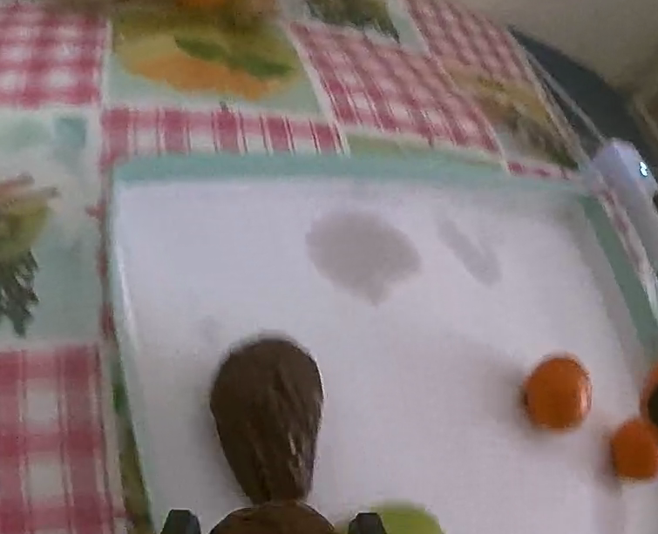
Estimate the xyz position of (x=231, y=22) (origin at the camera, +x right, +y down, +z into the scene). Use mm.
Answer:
(-58, -165, 325)

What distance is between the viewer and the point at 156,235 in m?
0.21

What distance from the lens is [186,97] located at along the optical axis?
0.26 meters

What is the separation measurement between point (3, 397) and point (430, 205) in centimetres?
22.3

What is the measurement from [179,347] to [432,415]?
0.11 metres

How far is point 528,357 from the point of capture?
0.857 ft

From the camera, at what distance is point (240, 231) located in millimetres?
230

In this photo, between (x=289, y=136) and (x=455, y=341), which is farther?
(x=289, y=136)

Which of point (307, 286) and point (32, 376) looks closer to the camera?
point (32, 376)

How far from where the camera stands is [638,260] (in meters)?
0.37

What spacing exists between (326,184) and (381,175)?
2.8 cm

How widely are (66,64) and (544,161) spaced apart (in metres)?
0.32

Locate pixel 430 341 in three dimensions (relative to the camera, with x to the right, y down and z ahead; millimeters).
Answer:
(47, 33, 240)

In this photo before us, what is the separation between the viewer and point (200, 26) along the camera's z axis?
31.1cm

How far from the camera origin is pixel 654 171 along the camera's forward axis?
0.52 meters

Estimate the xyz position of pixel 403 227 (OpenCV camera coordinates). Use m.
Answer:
(0.038, -0.020, 0.271)

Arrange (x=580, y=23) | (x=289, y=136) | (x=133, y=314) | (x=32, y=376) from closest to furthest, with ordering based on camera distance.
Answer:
1. (x=32, y=376)
2. (x=133, y=314)
3. (x=289, y=136)
4. (x=580, y=23)

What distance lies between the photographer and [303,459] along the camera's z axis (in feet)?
0.54

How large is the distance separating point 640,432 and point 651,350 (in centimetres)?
7.1

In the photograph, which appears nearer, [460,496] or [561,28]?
[460,496]

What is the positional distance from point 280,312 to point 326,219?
5.8cm

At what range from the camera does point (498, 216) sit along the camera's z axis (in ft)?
1.02

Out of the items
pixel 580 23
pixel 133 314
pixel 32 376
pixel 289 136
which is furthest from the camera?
pixel 580 23
